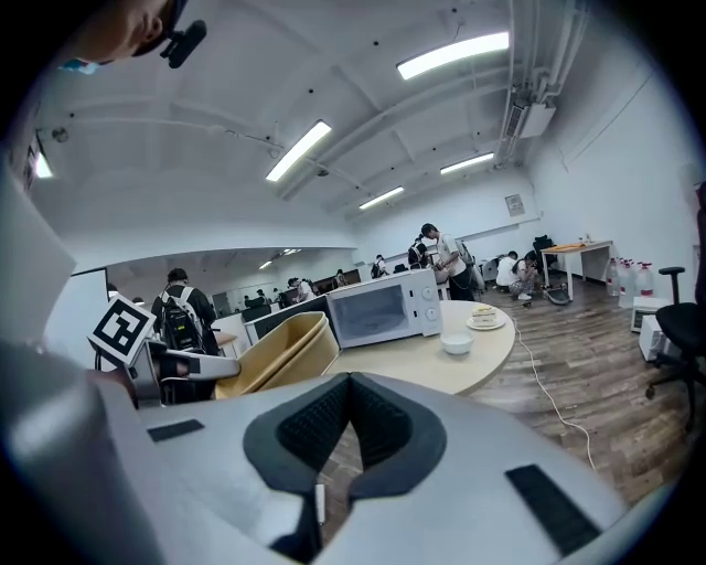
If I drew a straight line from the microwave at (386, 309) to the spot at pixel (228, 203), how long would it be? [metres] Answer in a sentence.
The direct distance between the microwave at (386, 309) and the spot at pixel (228, 203) works out to 3.49 m.

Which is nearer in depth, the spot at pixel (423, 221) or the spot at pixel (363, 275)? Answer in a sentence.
Comparing the spot at pixel (423, 221) with the spot at pixel (363, 275), the nearer to the camera is the spot at pixel (423, 221).

